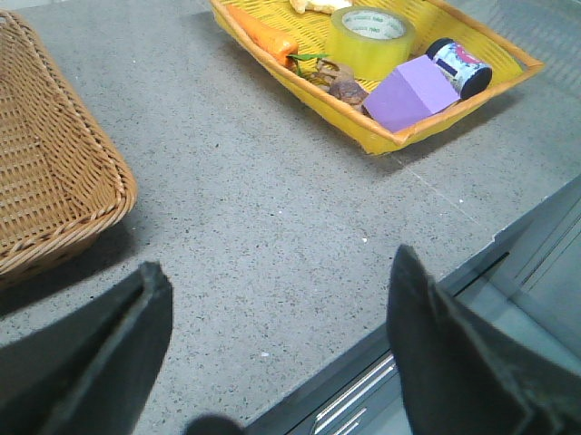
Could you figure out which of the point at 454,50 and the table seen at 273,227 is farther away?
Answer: the point at 454,50
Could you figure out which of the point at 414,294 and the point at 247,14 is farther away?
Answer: the point at 247,14
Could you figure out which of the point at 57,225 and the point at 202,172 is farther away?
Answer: the point at 202,172
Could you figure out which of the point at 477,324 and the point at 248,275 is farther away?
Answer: the point at 248,275
